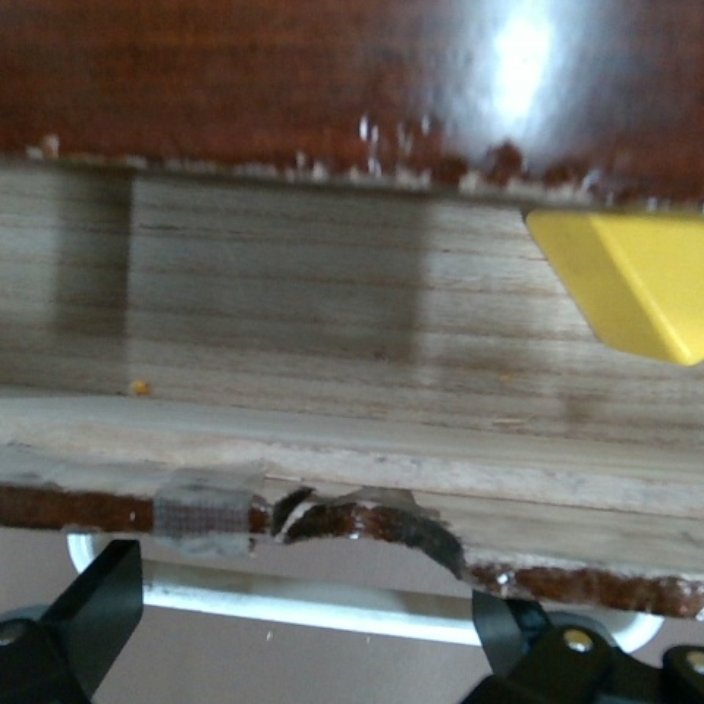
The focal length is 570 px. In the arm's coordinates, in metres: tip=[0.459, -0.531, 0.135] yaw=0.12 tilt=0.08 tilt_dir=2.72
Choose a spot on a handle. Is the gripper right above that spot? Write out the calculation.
Handle: pixel (311, 607)
Where the gripper would land: (309, 573)
Gap right in the picture ≈ 0.002 m
Gap up in the picture ≈ -0.007 m
Picture right, in the arm's axes = (cos(yaw), sin(yaw)) = (cos(0.12), sin(0.12)) = (0.993, 0.120)
Picture up, in the arm's axes = (-sin(yaw), cos(yaw)) = (-0.120, 0.993)
Move = gap right × picture right + gap up × picture up = 0.002 × (0.993, 0.120) + (-0.007) × (-0.120, 0.993) = (0.003, -0.007) m
Target = tip + move = (0.459, -0.531) + (0.003, -0.007) = (0.462, -0.538) m
Distance to move = √(0.003² + (-0.007)²) = 0.008 m
Lined up (within 0.02 m)? 0.008 < 0.02, so yes
